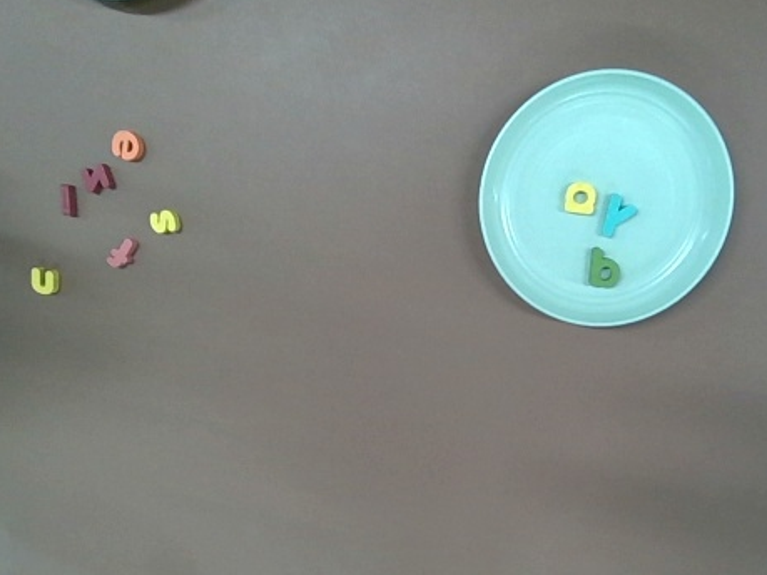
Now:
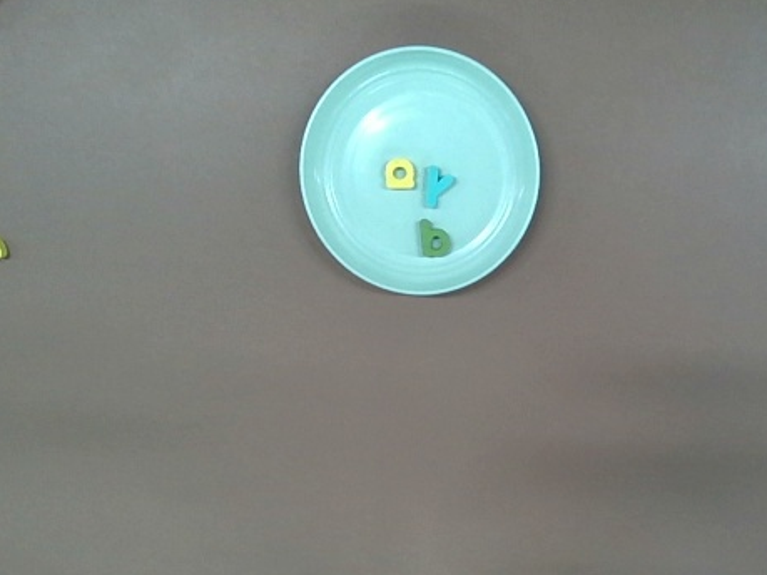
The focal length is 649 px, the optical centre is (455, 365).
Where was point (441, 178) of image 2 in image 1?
[623, 207]
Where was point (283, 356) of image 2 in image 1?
[427, 365]
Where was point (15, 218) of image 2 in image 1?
[194, 195]
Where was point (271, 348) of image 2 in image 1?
[417, 355]
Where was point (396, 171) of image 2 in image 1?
[577, 195]
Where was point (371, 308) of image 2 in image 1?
[525, 330]
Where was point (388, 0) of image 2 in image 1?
[598, 18]
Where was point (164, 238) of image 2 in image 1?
[331, 232]
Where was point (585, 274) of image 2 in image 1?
[758, 327]
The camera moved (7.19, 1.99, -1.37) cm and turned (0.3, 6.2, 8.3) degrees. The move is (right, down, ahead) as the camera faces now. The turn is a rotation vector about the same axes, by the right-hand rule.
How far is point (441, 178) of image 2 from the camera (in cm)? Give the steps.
Same point in image 1: (623, 207)
Lens distortion: small
Corrected for the turn = (623, 207) rotated by (-0.3, -6.2, -8.3) degrees = (526, 197)
Parallax in x = 526 - 441 = 85 px
Pixels from centre = 526 - 455 = 71 px
Depth = (focal length * move right - pixels from centre * move ahead) / parallax = (649 * 7.19 - 71 * (-1.37)) / 85 = (4666.31 - (-97.27)) / 85 = 4763.58 / 85 = 56.0 cm
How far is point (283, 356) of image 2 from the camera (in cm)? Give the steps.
Same point in image 1: (427, 365)
Lens distortion: small
Corrected for the turn = (427, 365) rotated by (-0.3, -6.2, -8.3) degrees = (357, 378)
Parallax in x = 357 - 283 = 74 px
Pixels from centre = 357 - 455 = -98 px
Depth = (focal length * move right - pixels from centre * move ahead) / parallax = (649 * 7.19 - (-98) * (-1.37)) / 74 = (4666.31 - 134.26) / 74 = 4532.05 / 74 = 61.2 cm
